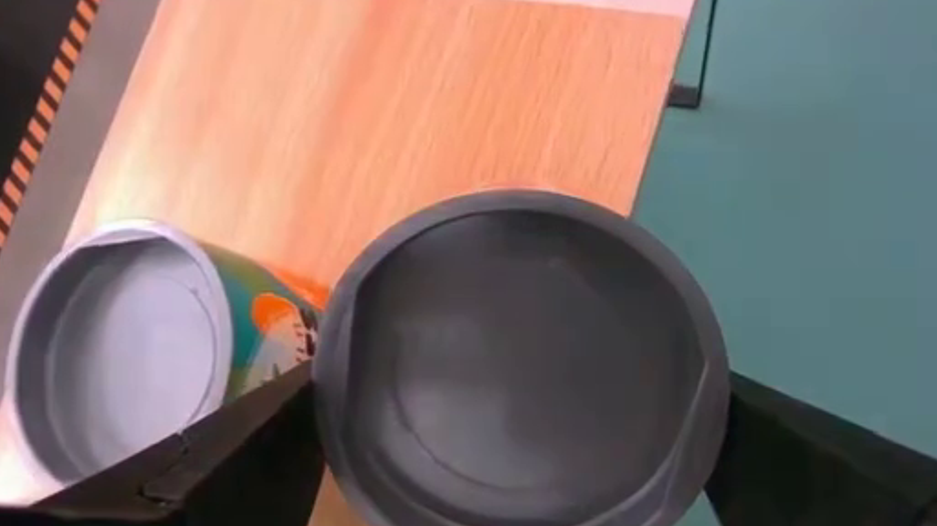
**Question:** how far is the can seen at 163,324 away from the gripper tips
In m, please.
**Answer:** 0.075 m

